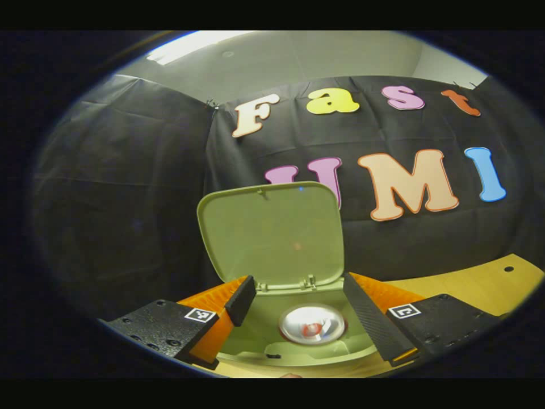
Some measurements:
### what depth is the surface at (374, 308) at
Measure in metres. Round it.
0.07 metres

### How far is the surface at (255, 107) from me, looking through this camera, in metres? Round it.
0.86 metres

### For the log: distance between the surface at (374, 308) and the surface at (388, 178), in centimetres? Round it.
57 centimetres

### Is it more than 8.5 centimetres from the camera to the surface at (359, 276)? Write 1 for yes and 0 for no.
1

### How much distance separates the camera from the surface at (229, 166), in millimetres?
808 millimetres

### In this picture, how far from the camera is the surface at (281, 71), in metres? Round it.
0.86 metres

